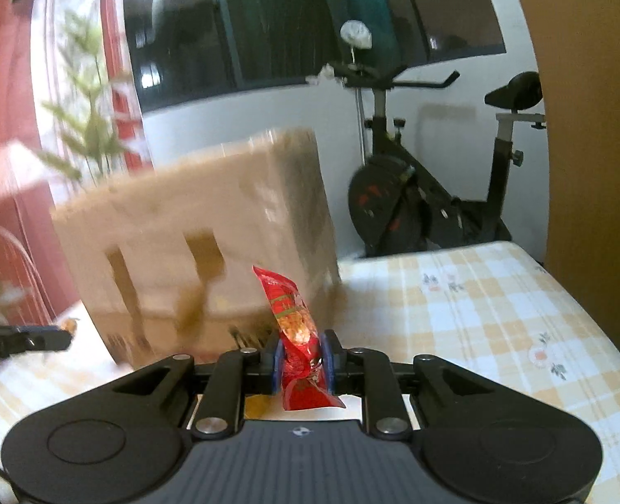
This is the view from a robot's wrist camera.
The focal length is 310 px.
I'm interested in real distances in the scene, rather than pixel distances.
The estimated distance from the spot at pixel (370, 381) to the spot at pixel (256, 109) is 147.9 cm.
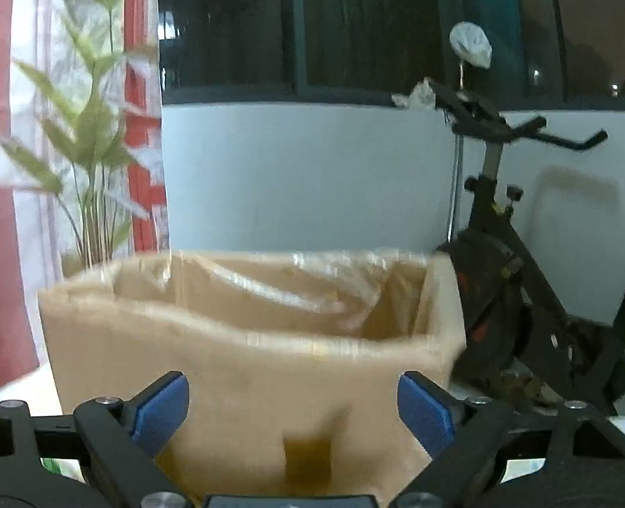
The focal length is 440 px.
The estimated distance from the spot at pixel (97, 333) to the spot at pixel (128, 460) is 23.4 cm.
